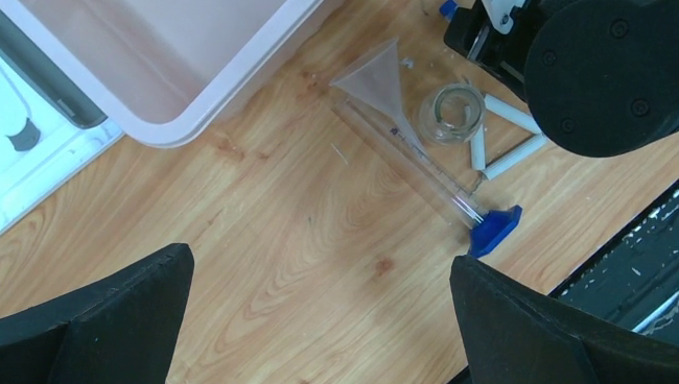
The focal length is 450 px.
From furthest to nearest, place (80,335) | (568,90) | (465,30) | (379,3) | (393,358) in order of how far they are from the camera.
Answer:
1. (393,358)
2. (379,3)
3. (465,30)
4. (568,90)
5. (80,335)

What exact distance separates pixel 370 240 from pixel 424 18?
0.627 ft

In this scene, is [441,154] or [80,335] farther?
[441,154]

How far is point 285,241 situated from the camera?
15.61 inches

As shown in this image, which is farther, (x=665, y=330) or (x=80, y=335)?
(x=665, y=330)

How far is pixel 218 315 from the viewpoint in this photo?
1.329ft

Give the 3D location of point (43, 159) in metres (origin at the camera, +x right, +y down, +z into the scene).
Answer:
(-0.268, -0.030, 0.395)

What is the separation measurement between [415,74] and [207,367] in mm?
322

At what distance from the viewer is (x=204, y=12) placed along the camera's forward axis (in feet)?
1.249

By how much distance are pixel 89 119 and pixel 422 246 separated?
271 millimetres

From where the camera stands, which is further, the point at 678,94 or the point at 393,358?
the point at 393,358

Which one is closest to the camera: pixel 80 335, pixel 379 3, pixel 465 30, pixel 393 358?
pixel 80 335

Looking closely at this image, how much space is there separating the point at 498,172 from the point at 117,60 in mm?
299

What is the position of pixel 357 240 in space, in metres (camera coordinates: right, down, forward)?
(0.015, 0.042, 0.394)

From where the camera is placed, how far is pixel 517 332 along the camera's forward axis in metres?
0.098

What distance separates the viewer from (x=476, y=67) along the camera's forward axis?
377 millimetres

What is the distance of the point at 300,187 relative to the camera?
39.2 cm

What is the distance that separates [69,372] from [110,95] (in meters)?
0.204

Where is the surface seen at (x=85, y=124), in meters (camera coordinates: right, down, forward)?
(-0.153, -0.040, 0.264)

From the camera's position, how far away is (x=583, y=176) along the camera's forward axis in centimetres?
38.1

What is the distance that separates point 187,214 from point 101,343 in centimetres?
32.3

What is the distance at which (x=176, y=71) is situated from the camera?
1.230 feet

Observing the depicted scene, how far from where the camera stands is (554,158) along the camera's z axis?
380 mm
